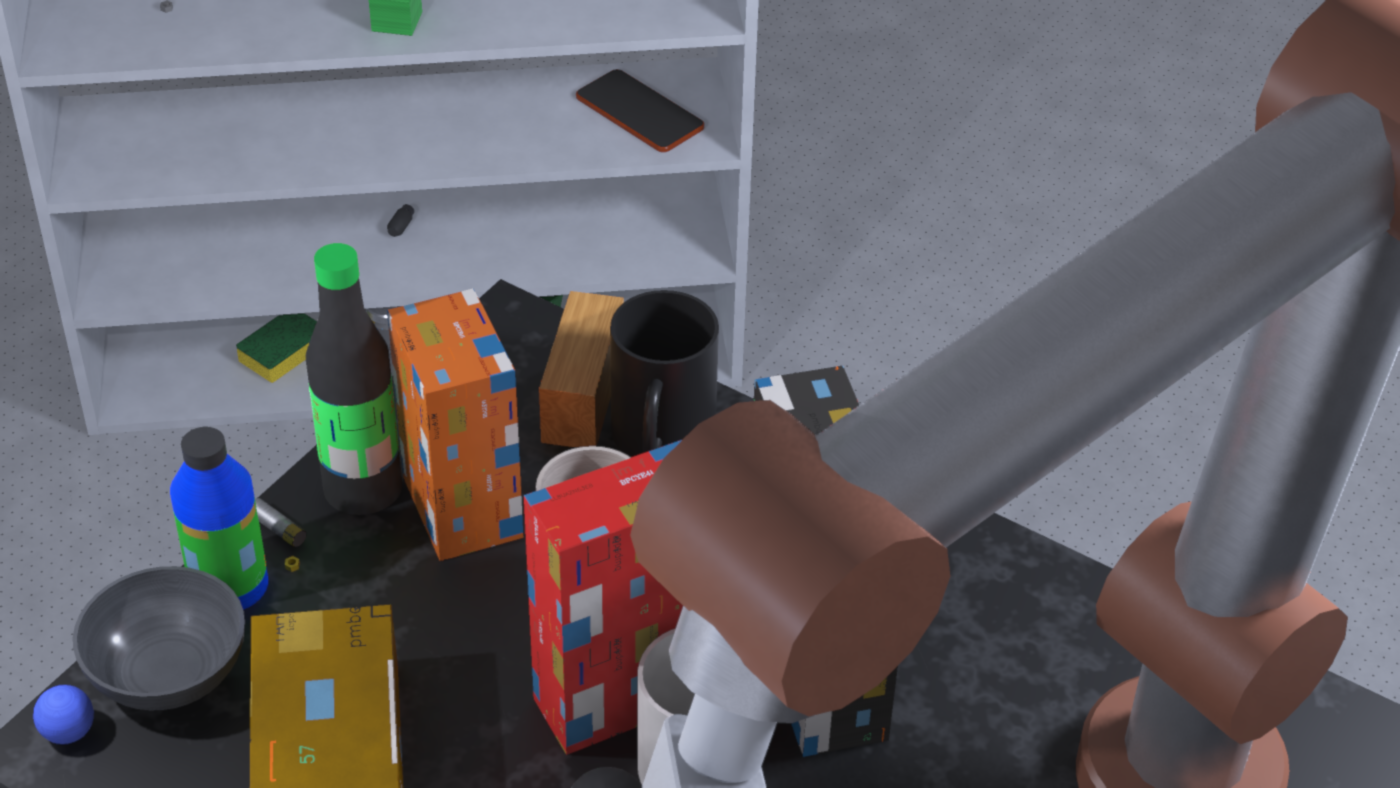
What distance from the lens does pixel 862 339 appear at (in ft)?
10.142

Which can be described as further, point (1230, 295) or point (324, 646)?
point (324, 646)

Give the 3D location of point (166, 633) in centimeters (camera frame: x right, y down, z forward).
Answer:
(-38.1, 17.1, 167.5)

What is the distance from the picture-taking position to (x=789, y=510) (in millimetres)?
1091

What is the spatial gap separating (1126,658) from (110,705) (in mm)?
719

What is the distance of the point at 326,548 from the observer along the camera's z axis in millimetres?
1742

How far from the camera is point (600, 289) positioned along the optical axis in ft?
9.439

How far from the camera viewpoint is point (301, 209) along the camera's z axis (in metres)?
2.961

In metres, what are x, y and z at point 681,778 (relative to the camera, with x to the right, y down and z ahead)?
(-0.009, 0.191, 1.162)

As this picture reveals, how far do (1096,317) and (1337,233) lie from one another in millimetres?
144

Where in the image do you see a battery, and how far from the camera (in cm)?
(280, 524), 174.0 cm

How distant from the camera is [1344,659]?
2716 millimetres

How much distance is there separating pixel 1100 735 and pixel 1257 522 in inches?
10.40

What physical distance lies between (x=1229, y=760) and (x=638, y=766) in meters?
0.393

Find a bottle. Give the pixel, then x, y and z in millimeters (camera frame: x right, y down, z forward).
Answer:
(351,392), at (-250, -1, 1678)

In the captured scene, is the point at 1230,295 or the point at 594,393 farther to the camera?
the point at 594,393

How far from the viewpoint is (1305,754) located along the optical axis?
1.623 metres

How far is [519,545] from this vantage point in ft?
5.735

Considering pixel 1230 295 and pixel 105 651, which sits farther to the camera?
pixel 105 651
